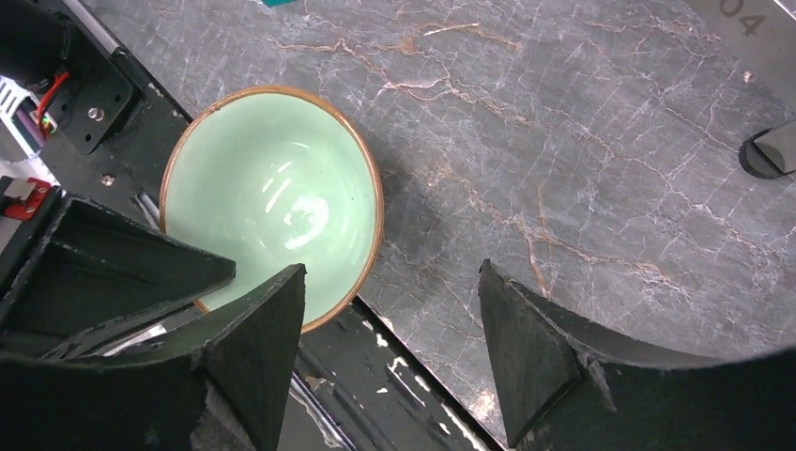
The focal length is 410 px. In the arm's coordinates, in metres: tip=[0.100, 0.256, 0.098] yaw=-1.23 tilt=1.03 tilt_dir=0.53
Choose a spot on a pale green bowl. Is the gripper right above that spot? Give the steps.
Pale green bowl: at (272, 201)
Where the gripper would land: (439, 273)
Offset right in the picture ≈ -0.087 m
Offset up in the picture ≈ 0.039 m
Picture right, in the arm's axes = (cos(yaw), sin(yaw)) = (cos(-1.23), sin(-1.23)) = (0.334, -0.942)
Picture up, in the arm's axes = (-sin(yaw), cos(yaw)) = (0.942, 0.334)
Move = offset right · picture right + offset up · picture up = -0.087 · (0.334, -0.942) + 0.039 · (0.942, 0.334) = (0.008, 0.095) m
Target = tip + move = (0.100, 0.256) + (0.008, 0.095) = (0.108, 0.351) m
Length of the move = √(0.008² + 0.095²) = 0.095 m
Lined up (within 0.02 m)? 0.095 ≥ 0.02, so no
